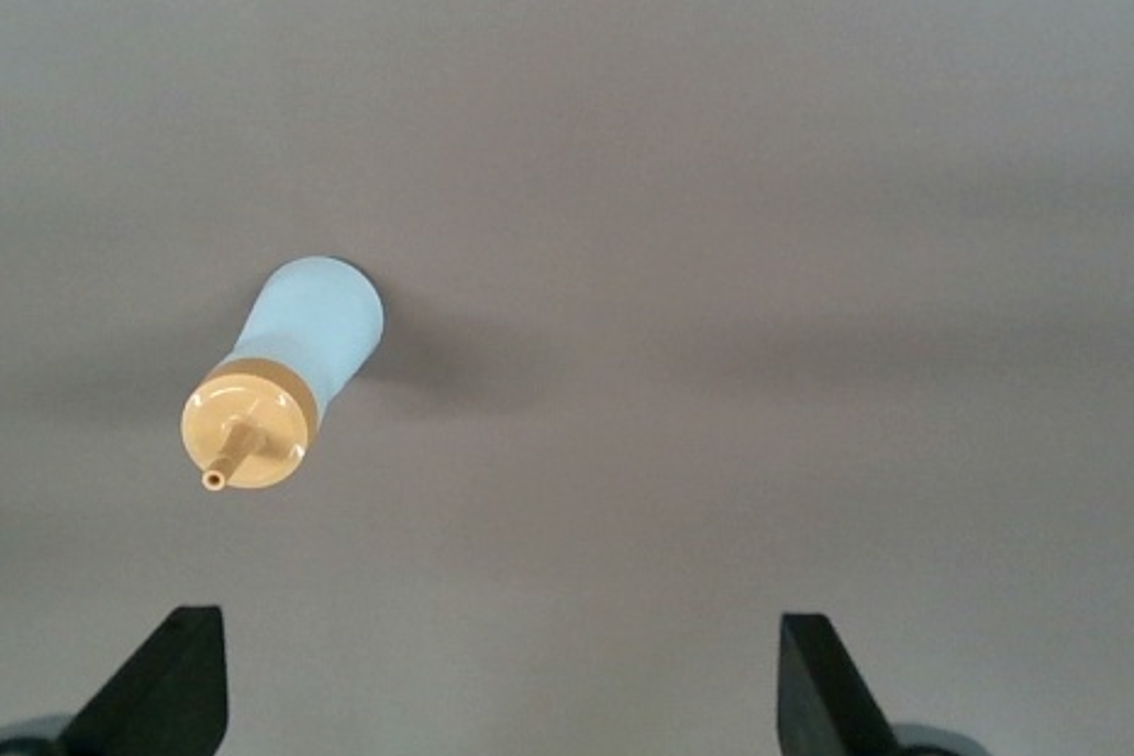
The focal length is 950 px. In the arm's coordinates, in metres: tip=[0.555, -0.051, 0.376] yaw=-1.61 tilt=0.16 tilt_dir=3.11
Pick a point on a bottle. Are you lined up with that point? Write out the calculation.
Bottle: at (313, 328)
Spot straight below the gripper: (544, 210)
Gap right in the picture ≈ -0.111 m
Gap up in the picture ≈ -0.038 m
Picture right, in the arm's axes = (cos(yaw), sin(yaw)) = (cos(-1.61), sin(-1.61)) = (-0.039, -0.999)
Picture up, in the arm's axes = (-sin(yaw), cos(yaw)) = (0.999, -0.039)
Move = gap right × picture right + gap up × picture up = -0.111 × (-0.039, -0.999) + (-0.038) × (0.999, -0.039) = (-0.034, 0.112) m
Goal = tip + move = (0.555, -0.051) + (-0.034, 0.112) = (0.521, 0.061) m
Length of the move = √((-0.034)² + 0.112²) = 0.117 m
Lined up (within 0.02 m)? 0.117 ≥ 0.02, so no
